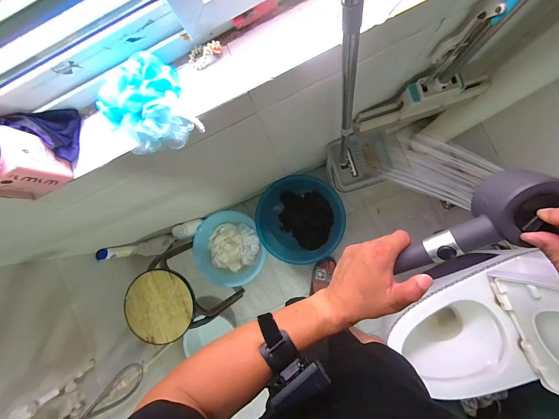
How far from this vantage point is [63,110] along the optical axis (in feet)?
1.413

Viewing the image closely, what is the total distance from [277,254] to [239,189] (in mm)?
423

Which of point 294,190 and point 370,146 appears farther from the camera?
point 294,190

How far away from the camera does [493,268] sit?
81.7 centimetres

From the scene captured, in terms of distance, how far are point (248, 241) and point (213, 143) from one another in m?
0.521

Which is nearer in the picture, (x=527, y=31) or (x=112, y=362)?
(x=527, y=31)

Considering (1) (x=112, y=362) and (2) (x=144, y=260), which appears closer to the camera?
(1) (x=112, y=362)

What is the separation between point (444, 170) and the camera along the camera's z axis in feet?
3.908

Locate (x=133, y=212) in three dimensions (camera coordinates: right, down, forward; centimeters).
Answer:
(-68.2, 1.5, 111.9)

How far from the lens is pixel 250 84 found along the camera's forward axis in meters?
0.411

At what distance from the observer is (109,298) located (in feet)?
3.244

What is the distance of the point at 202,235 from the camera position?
1.253 m

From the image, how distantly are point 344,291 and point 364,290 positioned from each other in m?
0.025

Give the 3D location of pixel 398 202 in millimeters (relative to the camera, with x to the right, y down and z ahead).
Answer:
(601, -35, 1211)

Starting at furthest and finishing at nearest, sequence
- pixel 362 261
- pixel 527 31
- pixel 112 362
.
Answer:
pixel 112 362 → pixel 527 31 → pixel 362 261

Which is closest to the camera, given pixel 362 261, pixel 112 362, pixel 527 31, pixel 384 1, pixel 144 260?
pixel 362 261

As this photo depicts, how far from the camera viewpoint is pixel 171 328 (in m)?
0.928

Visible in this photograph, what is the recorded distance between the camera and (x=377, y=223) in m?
1.222

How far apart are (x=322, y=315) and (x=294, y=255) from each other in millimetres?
921

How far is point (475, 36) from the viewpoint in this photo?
488 millimetres

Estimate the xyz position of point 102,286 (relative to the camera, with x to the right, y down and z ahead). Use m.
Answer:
(-0.727, 0.318, 0.989)

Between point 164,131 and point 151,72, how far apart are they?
8.2cm

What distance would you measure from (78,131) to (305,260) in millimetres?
987
